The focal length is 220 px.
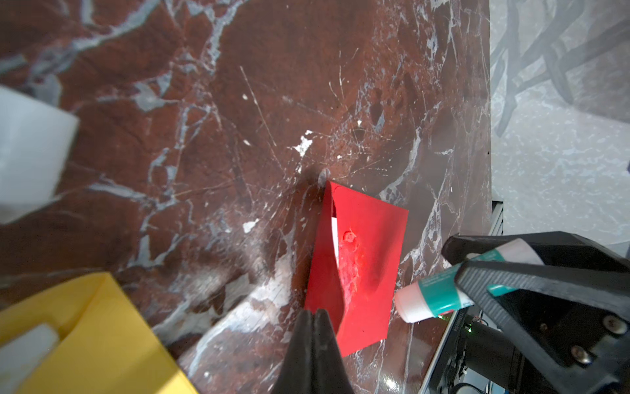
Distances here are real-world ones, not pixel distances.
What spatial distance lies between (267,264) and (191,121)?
7.1 centimetres

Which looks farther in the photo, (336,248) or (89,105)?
(336,248)

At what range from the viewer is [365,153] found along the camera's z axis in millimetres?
160

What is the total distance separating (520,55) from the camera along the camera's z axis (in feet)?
1.28

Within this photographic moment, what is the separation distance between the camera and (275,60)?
0.11 meters

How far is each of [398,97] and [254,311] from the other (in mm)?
180

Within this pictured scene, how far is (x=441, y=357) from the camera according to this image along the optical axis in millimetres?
302

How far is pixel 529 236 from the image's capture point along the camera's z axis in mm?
145

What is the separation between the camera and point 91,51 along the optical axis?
6.7 centimetres

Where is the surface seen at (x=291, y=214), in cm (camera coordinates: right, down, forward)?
(-1.2, 1.0, 12.1)

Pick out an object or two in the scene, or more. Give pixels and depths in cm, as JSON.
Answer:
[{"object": "glue stick", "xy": [436, 296], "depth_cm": 14.1}]

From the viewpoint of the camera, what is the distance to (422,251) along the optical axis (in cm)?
24.1

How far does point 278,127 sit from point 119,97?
6.0 cm

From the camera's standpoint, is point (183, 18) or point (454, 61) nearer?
point (183, 18)

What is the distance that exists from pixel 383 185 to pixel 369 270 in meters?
0.06

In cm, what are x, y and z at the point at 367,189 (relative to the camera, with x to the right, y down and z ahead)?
(4.0, -0.5, 16.5)

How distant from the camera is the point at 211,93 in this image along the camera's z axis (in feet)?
0.29

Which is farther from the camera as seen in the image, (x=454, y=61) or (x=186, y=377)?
(x=454, y=61)
